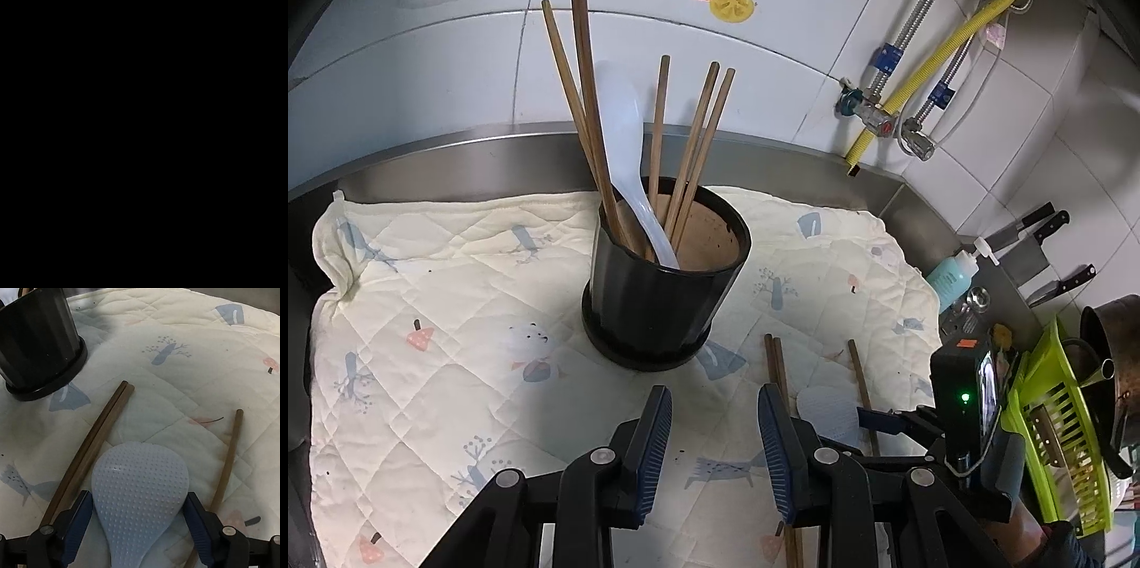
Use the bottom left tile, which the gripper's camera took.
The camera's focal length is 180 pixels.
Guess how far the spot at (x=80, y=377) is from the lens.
Around 18.5cm.
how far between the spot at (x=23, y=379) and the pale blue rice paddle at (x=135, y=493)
Around 15.5cm.
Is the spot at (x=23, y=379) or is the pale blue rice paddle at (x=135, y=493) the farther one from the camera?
The spot at (x=23, y=379).
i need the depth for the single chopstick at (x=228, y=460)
Around 12.6cm.
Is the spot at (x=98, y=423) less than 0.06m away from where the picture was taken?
No.
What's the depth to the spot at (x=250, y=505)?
Around 10.8cm.
